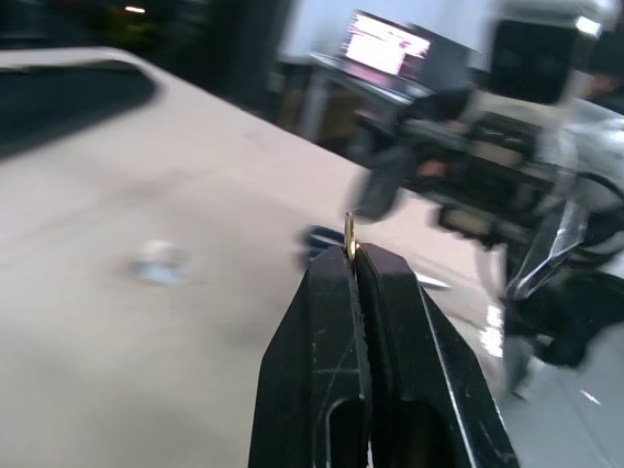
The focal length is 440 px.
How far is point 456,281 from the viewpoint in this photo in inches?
19.35

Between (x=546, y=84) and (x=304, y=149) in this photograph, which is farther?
(x=304, y=149)

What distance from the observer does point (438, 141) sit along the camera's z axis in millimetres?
204

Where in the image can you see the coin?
[349, 236]

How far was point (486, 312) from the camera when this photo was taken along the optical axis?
0.465 metres

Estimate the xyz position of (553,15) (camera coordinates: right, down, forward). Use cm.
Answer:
(9.7, -8.8, 17.3)

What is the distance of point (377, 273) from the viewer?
0.255 feet

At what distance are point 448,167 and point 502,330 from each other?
30.4 centimetres

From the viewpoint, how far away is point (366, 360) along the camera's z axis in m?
0.064

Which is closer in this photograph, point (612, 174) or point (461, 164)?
point (461, 164)

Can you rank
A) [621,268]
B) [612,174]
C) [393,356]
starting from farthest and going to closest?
[621,268] > [612,174] > [393,356]

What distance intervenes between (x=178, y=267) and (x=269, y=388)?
1.042ft

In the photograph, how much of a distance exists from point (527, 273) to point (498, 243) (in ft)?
0.220

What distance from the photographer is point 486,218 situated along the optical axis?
0.667 ft

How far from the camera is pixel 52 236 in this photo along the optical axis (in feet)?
1.137

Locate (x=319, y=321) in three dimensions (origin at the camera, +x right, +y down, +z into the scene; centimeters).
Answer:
(0.1, 1.3, 6.7)

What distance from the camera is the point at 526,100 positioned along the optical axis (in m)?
0.199
